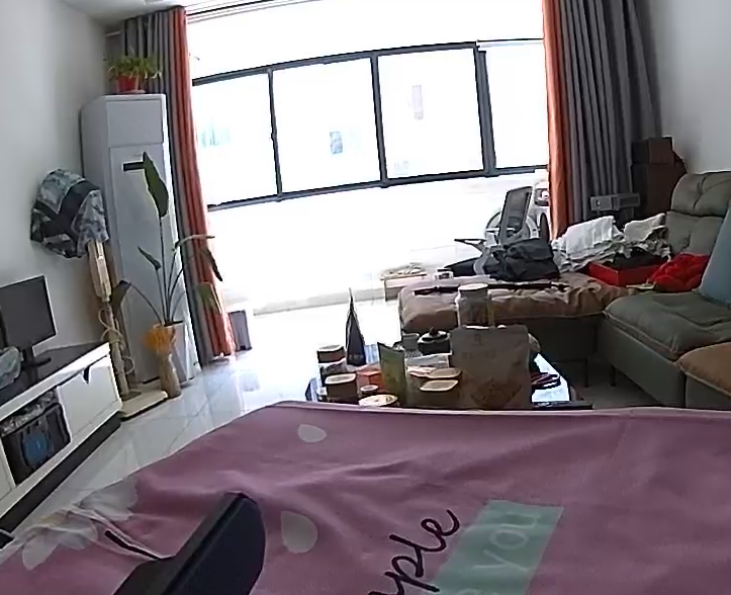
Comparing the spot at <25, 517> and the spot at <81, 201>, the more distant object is the spot at <81, 201>.
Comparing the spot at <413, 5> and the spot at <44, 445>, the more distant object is the spot at <413, 5>.
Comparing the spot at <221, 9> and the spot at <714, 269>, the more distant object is the spot at <221, 9>.
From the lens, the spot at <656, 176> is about 3.21 m away.
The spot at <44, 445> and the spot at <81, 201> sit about 1.37 m from each other.
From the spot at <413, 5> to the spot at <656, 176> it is 2.29 m.
